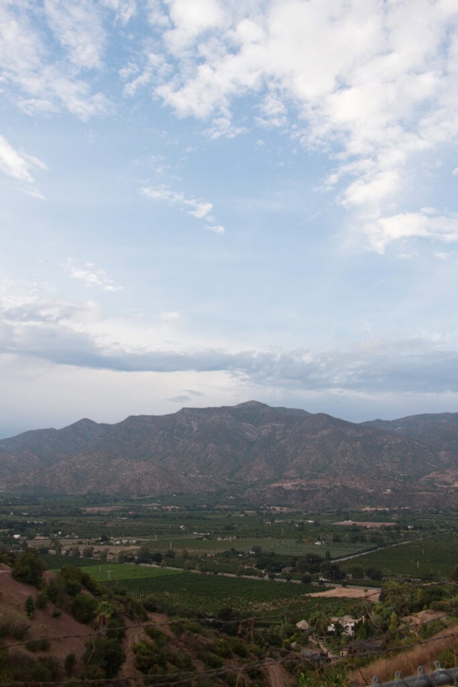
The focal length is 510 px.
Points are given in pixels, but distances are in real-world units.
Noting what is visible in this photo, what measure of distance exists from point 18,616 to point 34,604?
1561 millimetres

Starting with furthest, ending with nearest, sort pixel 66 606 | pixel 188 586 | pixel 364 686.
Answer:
pixel 188 586 > pixel 66 606 > pixel 364 686

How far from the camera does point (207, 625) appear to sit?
106 ft

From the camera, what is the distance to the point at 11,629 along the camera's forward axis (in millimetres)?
17984

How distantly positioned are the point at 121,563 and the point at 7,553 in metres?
46.9

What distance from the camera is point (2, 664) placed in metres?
15.7

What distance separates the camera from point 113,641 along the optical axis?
754 inches

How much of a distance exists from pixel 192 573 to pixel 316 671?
6284cm

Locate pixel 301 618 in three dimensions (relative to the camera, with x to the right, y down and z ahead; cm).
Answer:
(573, 2171, 4047)

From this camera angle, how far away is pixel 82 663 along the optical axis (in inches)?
719

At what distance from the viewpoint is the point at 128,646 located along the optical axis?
2103 cm

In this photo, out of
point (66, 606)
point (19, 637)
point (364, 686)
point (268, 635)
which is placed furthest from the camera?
point (268, 635)

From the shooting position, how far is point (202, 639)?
2567 centimetres

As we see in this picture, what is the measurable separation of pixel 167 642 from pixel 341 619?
16079 mm

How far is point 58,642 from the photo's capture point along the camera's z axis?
747 inches

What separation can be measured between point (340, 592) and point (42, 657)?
41495 millimetres

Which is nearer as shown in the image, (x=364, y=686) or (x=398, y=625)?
(x=364, y=686)

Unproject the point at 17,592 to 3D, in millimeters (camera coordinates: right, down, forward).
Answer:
(-8786, 10301, 21219)

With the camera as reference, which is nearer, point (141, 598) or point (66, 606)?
point (66, 606)

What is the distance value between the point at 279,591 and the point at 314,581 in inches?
340

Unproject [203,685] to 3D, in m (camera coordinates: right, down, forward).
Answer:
(-0.93, 12.49, 18.67)

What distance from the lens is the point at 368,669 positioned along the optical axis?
8.32 m

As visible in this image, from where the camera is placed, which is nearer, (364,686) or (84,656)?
(364,686)
